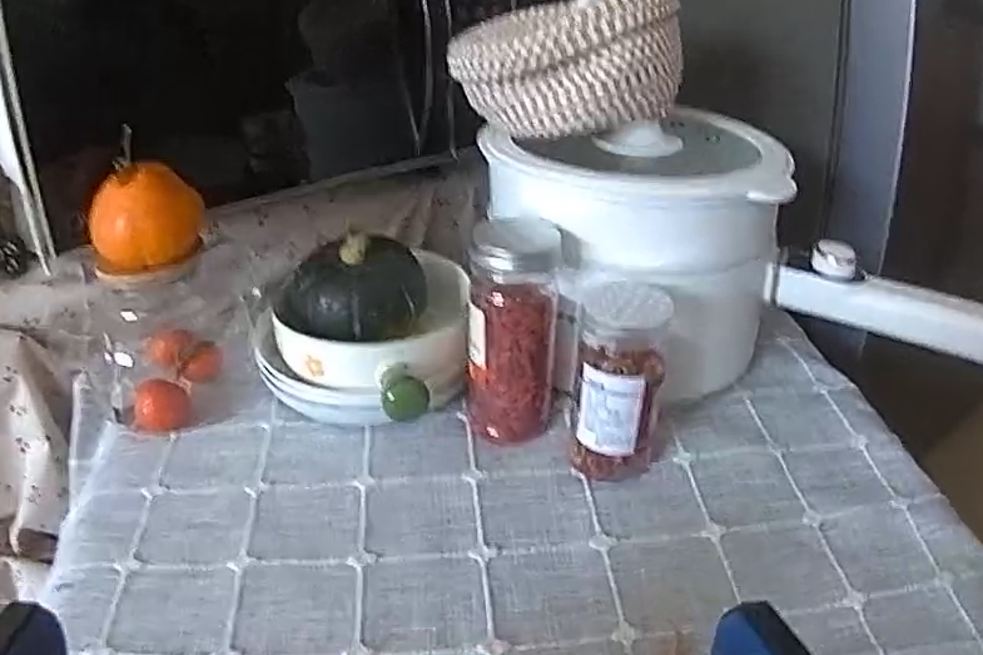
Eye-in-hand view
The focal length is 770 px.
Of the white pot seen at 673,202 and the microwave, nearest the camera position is the white pot.
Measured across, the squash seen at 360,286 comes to 9.9 cm.
